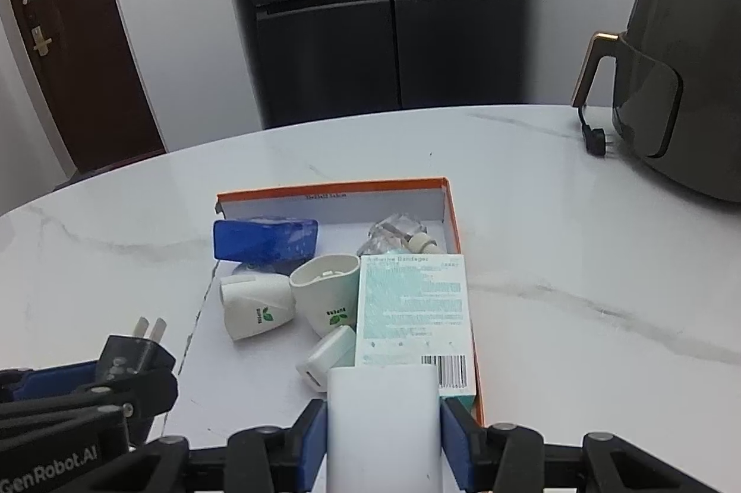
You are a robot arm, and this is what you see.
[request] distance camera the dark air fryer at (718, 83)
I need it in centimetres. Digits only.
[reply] 33.1
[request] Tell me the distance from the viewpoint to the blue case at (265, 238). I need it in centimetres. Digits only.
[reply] 33.2
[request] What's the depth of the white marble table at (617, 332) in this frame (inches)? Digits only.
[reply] 12.8
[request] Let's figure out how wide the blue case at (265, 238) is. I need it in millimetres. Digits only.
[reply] 37
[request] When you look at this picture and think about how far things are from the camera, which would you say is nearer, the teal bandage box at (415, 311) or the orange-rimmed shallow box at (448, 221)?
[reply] teal bandage box
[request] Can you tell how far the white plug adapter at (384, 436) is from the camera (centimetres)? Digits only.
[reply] 12.4
